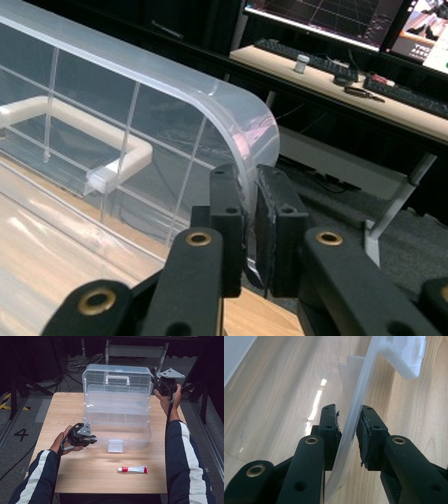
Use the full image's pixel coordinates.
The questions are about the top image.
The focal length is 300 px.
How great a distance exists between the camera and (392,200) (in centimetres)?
145.9

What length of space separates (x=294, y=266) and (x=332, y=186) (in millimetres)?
1975

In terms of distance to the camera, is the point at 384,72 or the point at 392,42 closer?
the point at 392,42

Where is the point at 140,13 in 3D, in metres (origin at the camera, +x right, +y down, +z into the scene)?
(-0.492, -0.913, 1.780)

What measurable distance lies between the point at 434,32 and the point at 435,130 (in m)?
0.520

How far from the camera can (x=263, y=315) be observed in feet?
1.184

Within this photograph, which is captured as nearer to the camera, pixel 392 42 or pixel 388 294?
pixel 388 294

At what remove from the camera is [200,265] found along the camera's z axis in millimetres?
62

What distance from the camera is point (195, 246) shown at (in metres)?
0.068

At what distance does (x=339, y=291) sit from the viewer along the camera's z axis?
0.183 ft

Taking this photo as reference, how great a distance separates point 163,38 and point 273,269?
1.150 meters

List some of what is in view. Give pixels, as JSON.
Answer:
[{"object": "lid", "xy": [135, 90]}, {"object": "handle", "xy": [64, 117]}]

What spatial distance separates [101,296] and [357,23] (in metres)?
1.476

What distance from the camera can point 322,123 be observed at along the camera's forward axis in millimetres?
1722

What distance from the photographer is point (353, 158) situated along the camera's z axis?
1492 mm

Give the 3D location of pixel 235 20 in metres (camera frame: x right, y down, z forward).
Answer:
(0.068, -0.850, 1.747)

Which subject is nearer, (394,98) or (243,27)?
(394,98)

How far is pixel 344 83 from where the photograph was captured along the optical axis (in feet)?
3.540
